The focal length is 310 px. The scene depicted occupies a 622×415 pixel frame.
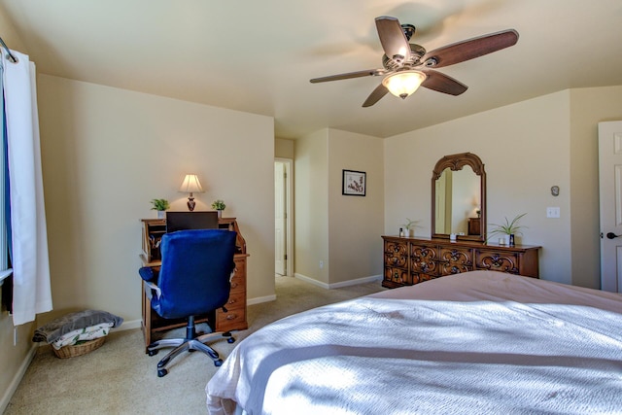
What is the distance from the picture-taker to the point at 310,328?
111cm

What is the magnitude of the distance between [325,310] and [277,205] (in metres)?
4.12

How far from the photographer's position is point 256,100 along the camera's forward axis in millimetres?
3268

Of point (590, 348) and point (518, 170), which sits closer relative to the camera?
point (590, 348)

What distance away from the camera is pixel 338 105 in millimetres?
3418

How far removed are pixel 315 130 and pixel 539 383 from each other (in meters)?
4.15

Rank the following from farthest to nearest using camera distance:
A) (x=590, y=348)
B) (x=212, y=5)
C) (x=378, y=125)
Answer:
1. (x=378, y=125)
2. (x=212, y=5)
3. (x=590, y=348)

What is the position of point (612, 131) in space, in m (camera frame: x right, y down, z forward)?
(2.79, -0.70, 2.85)

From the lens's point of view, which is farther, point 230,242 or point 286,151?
point 286,151

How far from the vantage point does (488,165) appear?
3707 millimetres

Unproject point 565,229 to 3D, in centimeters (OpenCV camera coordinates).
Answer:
(254, 22, 308)

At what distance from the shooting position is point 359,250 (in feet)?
15.5

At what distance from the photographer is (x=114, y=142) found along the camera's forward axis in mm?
2963

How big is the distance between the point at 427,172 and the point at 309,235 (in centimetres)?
197

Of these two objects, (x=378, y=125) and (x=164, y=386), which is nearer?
(x=164, y=386)

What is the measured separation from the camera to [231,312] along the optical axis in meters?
2.95

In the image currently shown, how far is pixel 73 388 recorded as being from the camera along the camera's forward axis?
2008mm

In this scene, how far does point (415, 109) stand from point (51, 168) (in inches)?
145

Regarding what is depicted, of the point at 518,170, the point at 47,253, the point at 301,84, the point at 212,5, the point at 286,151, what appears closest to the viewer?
the point at 212,5

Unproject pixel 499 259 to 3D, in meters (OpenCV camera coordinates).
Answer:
(1.97, 0.54, 3.22)

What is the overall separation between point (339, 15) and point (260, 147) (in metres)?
2.16

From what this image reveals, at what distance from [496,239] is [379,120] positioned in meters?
2.03

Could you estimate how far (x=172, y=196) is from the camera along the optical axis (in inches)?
128
